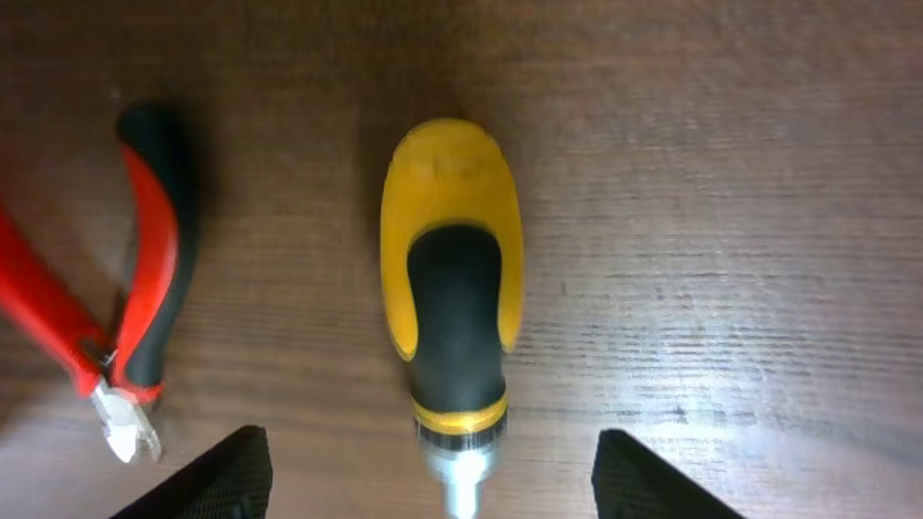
> How far left/right must the TCP travel to sit in line with the orange-handled pliers seen at <116, 375>?
89 millimeters left
> How close are the fingertips to the screwdriver seen at <451, 212>, distance-wise?
46 millimeters
> find the forward offset of the orange-handled pliers seen at <116, 375> from the fingertips along the tool axis
41 millimeters
